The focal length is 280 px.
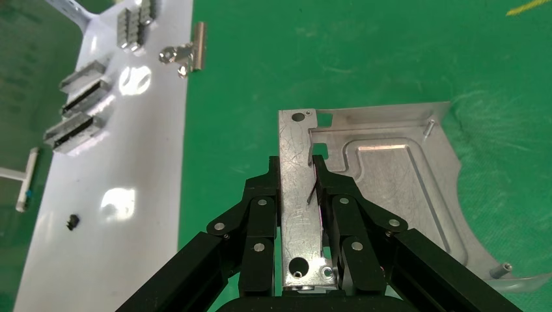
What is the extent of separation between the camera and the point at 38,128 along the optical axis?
241.5cm

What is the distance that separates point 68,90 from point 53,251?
346 mm

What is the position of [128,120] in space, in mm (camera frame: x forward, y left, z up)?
(515, 271, 71)

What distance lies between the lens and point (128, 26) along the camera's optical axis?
600 mm

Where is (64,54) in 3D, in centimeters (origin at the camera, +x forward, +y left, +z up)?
(239.5, 181.2, 90.1)

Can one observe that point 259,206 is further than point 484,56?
No

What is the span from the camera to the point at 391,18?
243 mm

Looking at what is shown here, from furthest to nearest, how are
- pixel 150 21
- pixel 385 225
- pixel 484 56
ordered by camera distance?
1. pixel 150 21
2. pixel 484 56
3. pixel 385 225

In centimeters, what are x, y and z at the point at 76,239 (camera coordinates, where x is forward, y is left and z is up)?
(48.4, 34.6, -13.8)

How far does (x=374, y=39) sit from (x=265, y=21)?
12.1 centimetres

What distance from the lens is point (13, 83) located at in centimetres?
237.3

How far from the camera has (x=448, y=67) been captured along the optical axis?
0.21 metres

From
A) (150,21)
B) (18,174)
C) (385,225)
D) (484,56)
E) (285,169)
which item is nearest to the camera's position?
(385,225)

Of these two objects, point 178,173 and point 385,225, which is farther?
point 178,173

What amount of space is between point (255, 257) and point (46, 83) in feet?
10.15

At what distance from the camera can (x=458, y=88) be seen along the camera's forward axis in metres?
0.20

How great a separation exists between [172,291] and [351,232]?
0.201ft

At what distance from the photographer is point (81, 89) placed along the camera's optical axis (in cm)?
61.1

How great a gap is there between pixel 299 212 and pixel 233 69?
20.3cm

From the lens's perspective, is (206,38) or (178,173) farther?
(178,173)

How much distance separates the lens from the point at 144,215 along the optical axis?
0.43 m

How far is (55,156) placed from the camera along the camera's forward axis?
1.939ft

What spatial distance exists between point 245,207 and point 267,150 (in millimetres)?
125
